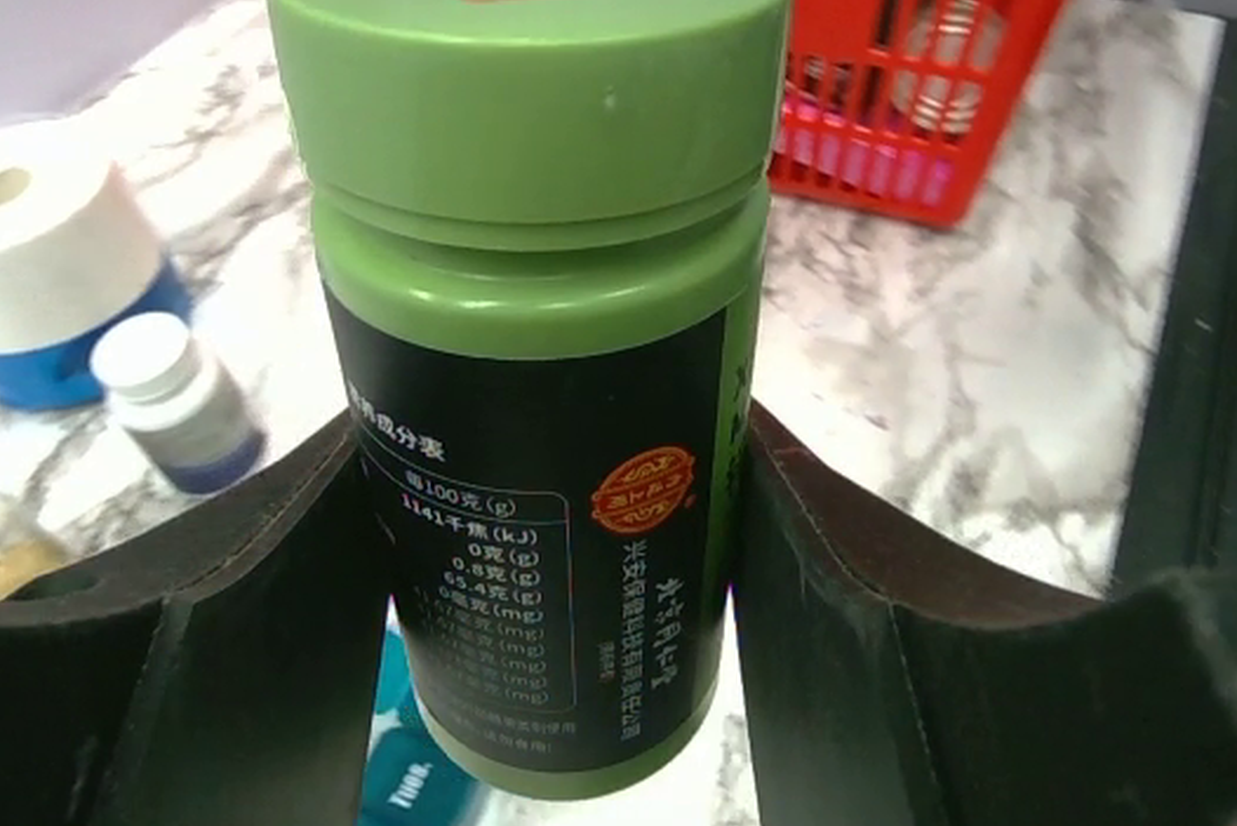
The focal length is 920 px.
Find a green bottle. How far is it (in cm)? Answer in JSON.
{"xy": [532, 90], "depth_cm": 7.0}
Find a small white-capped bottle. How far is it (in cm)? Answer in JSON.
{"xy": [170, 396], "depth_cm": 39.0}
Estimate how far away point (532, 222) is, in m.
0.08
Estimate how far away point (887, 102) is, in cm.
45.2
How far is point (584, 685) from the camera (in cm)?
11.4
